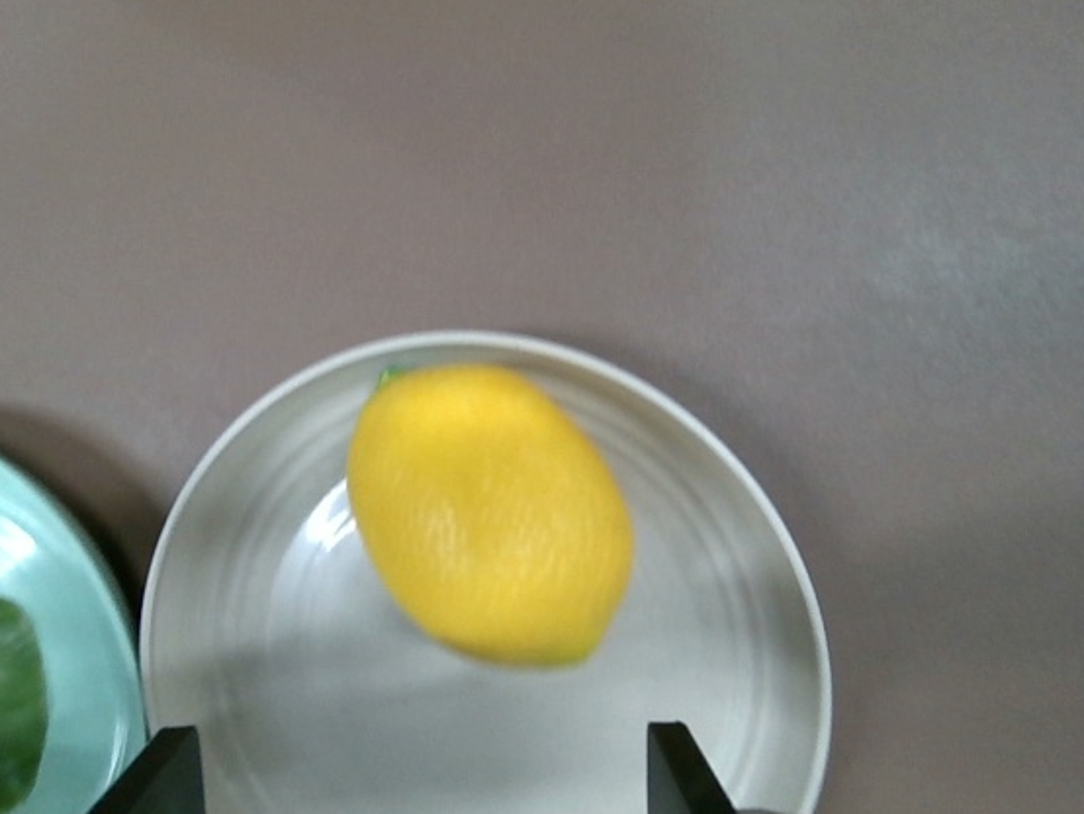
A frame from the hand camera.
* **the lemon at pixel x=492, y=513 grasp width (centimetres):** 6.7
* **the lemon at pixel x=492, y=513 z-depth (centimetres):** 17.0
